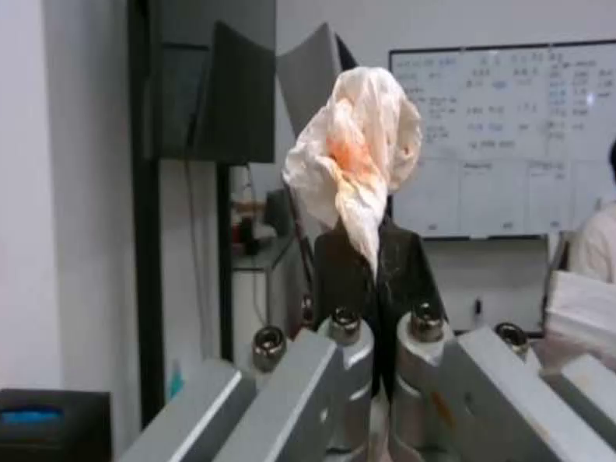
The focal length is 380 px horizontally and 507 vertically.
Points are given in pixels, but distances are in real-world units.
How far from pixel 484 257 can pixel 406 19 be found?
144.7 centimetres

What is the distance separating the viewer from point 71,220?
702 mm

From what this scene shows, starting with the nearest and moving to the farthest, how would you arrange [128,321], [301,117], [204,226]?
1. [128,321]
2. [204,226]
3. [301,117]

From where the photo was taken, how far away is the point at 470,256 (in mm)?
2825

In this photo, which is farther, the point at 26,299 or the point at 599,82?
the point at 599,82

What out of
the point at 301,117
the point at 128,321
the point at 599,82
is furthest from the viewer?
the point at 599,82

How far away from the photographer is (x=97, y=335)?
78.4 cm

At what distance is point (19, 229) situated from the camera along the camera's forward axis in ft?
2.195

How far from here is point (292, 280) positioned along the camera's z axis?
281.7 cm

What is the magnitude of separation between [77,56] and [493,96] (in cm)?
252.5

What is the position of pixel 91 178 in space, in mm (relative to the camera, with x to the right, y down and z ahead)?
(-415, -76, 742)

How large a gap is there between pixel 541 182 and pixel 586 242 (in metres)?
1.135

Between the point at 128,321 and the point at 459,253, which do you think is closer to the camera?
the point at 128,321

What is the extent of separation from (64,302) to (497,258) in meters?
2.831

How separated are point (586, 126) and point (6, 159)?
3067 mm

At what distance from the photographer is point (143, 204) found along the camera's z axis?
0.778 metres

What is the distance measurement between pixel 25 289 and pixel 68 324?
8.1 cm

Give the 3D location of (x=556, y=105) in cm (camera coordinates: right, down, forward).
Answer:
(170.5, -64.7, 247.9)

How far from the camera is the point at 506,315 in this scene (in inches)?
111.49

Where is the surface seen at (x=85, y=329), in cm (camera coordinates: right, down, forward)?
(-42.9, 14.2, 74.9)

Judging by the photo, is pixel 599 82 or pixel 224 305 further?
pixel 599 82

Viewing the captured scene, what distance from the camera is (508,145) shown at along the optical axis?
2.545 metres

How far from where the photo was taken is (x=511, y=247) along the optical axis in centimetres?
278.8
